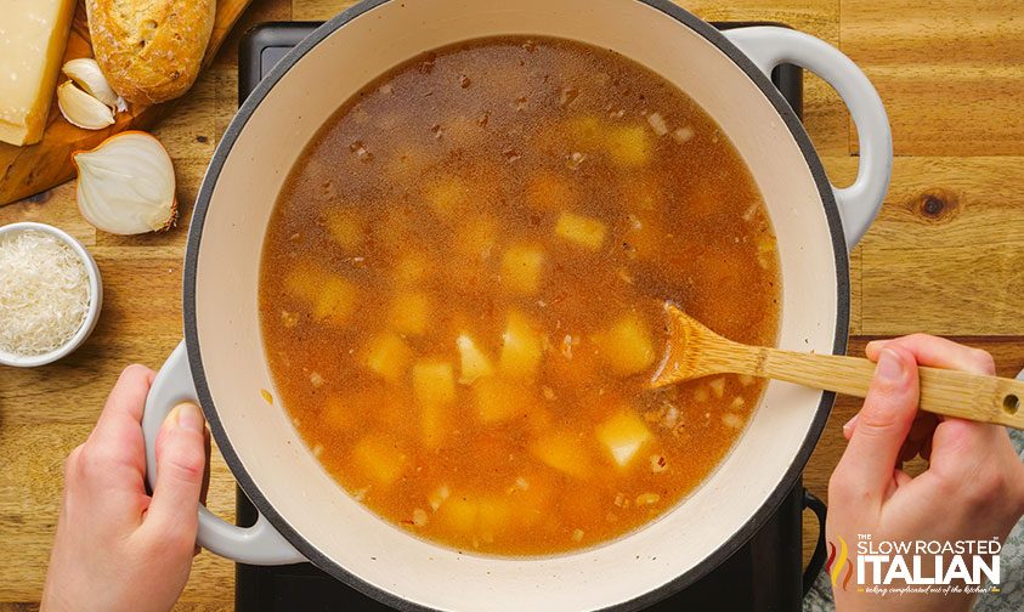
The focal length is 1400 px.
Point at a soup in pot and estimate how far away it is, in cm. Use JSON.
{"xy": [515, 293], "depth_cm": 66.6}
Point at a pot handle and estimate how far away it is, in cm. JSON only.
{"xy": [856, 103], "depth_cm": 60.7}
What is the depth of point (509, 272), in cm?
66.6
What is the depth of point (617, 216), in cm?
66.5
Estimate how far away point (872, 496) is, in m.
0.604
